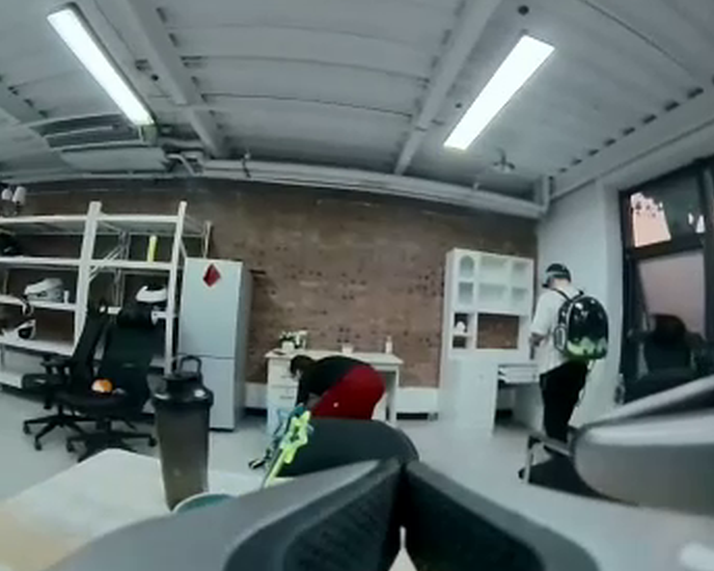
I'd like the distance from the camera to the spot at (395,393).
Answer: The z-distance from the camera to the spot at (395,393) is 279 cm.
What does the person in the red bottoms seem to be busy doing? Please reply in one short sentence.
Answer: They are bending over, seemingly reaching for or handling something low down near the desk.
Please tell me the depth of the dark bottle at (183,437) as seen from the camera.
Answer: The dark bottle at (183,437) sits 39 cm from the camera.
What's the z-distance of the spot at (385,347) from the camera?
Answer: The z-distance from the camera to the spot at (385,347) is 324 cm.
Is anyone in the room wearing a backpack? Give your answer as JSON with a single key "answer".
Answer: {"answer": "yes"}
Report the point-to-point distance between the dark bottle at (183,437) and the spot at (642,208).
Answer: The direct distance between the dark bottle at (183,437) and the spot at (642,208) works out to 362 cm.
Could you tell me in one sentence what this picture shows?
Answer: A wide-angle view of a room with a brick wall, white shelves, a fridge and office chairs, where one person bends over near a desk and another wearing a backpack stands by a white cabinet, with gripper jaws in the foreground.
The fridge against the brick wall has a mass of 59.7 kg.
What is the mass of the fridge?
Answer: 59.7 kg
